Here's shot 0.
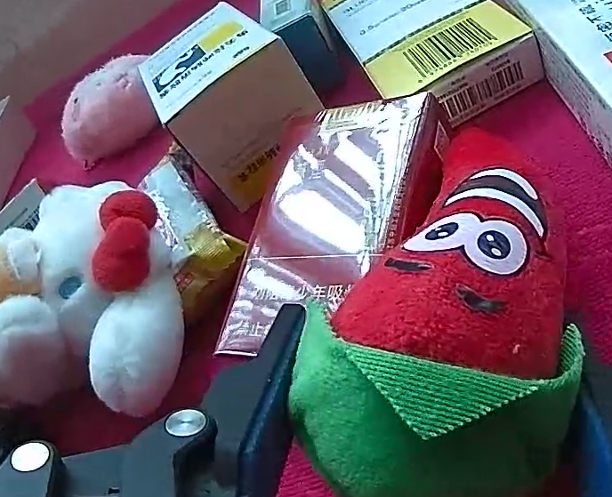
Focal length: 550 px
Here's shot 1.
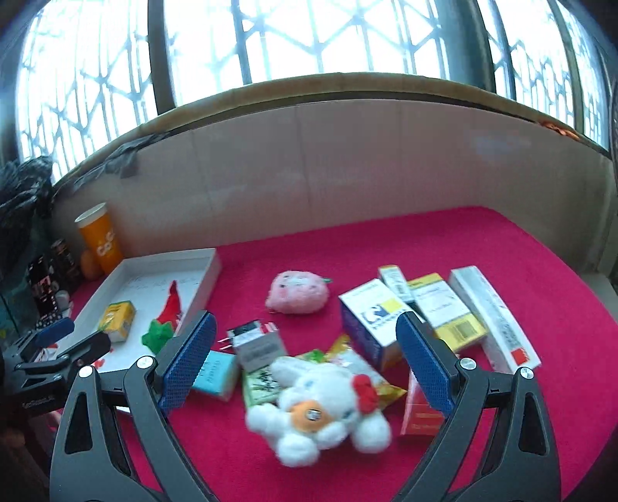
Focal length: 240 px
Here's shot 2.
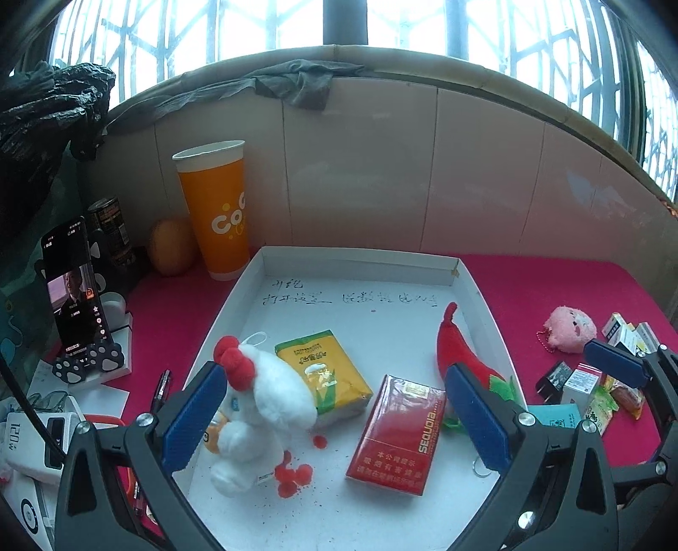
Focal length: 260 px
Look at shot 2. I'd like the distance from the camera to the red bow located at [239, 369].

121 millimetres

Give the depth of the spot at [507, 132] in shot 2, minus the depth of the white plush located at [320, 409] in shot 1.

128 millimetres

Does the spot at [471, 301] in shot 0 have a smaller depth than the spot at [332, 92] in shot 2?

yes

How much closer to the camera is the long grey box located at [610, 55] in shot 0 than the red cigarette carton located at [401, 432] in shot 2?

30 millimetres

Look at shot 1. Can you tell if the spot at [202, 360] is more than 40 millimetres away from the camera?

yes

